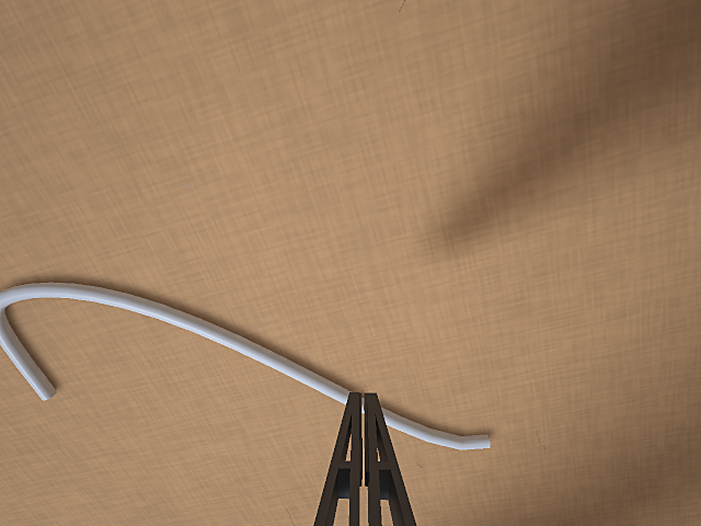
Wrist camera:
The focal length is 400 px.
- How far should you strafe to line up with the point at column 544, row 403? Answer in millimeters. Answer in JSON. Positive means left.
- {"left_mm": -93}
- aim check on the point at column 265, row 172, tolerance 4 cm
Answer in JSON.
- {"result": false}
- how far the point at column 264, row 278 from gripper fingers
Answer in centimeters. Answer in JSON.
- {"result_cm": 7.4}
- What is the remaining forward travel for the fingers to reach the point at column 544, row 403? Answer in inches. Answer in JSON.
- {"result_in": 2.4}
